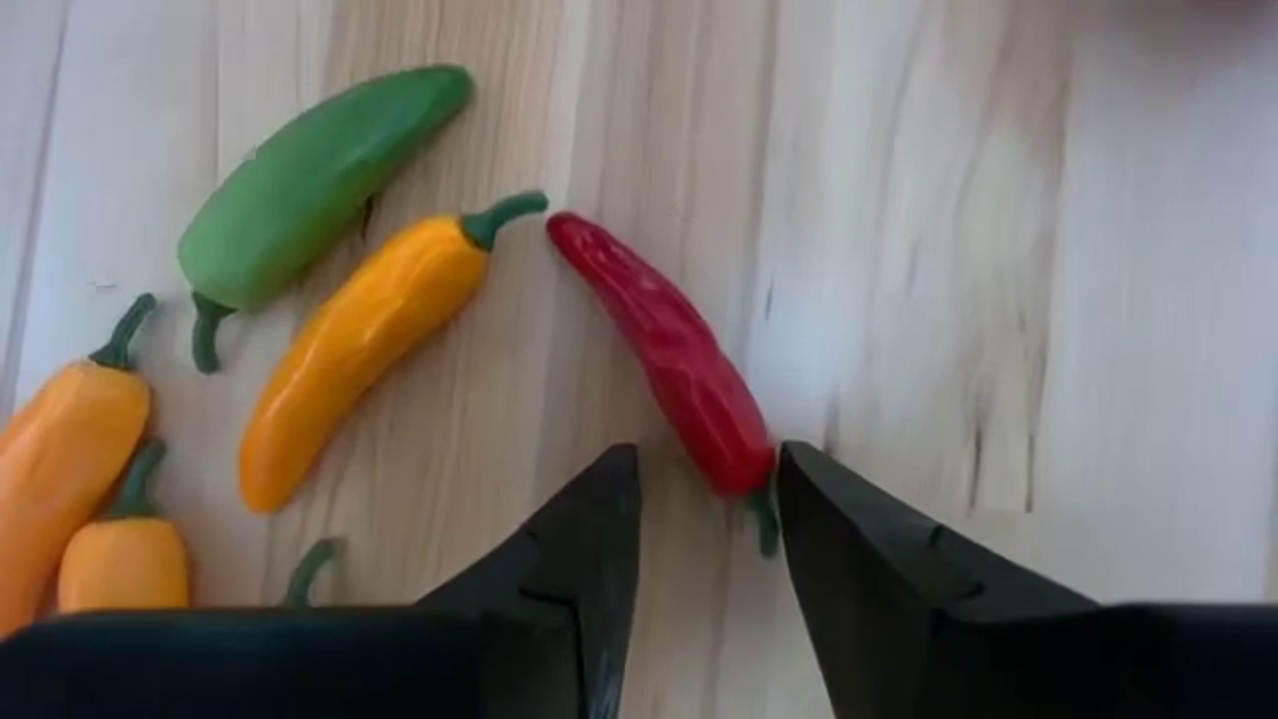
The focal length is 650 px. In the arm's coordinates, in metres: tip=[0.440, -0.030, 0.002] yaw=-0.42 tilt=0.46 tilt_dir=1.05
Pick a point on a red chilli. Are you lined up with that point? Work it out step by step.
Red chilli: at (669, 354)
Spot straight below the gripper: (708, 473)
Error right in the image ≈ -0.008 m
Error up in the image ≈ 0.020 m
Image right, in the arm's axes = (cos(yaw), sin(yaw)) = (cos(-0.42), sin(-0.42)) = (0.913, -0.408)
Image up, in the arm's axes = (-sin(yaw), cos(yaw)) = (0.408, 0.913)
Move = error right * image right + error up * image up = -0.008 * (0.913, -0.408) + 0.020 * (0.408, 0.913) = (0.001, 0.022) m
Target = tip + move = (0.440, -0.030) + (0.001, 0.022) = (0.441, -0.008) m
Distance to move = sqrt(0.001^2 + 0.022^2) = 0.022 m
Lined up (within 0.02 m)? 0.022 >= 0.02, so no
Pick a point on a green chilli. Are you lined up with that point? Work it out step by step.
Green chilli: at (306, 178)
Spot straight below the gripper: (708, 473)
Error right in the image ≈ -0.063 m
Error up in the image ≈ 0.046 m
Image right, in the arm's axes = (cos(yaw), sin(yaw)) = (cos(-0.42), sin(-0.42)) = (0.913, -0.408)
Image up, in the arm's axes = (-sin(yaw), cos(yaw)) = (0.408, 0.913)
Move = error right * image right + error up * image up = -0.063 * (0.913, -0.408) + 0.046 * (0.408, 0.913) = (-0.039, 0.068) m
Target = tip + move = (0.440, -0.030) + (-0.039, 0.068) = (0.401, 0.038) m
Distance to move = sqrt((-0.039)^2 + 0.068^2) = 0.078 m
Lined up (within 0.02 m)? 0.078 >= 0.02, so no
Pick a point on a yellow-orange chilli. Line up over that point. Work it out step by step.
Yellow-orange chilli: at (368, 350)
Spot straight below the gripper: (708, 473)
Error right in the image ≈ -0.053 m
Error up in the image ≈ 0.019 m
Image right, in the arm's axes = (cos(yaw), sin(yaw)) = (cos(-0.42), sin(-0.42)) = (0.913, -0.408)
Image up, in the arm's axes = (-sin(yaw), cos(yaw)) = (0.408, 0.913)
Move = error right * image right + error up * image up = -0.053 * (0.913, -0.408) + 0.019 * (0.408, 0.913) = (-0.041, 0.039) m
Target = tip + move = (0.440, -0.030) + (-0.041, 0.039) = (0.399, 0.009) m
Distance to move = sqrt((-0.041)^2 + 0.039^2) = 0.057 m
Lined up before moving (within 0.02 m)? 0.057 >= 0.02, so no
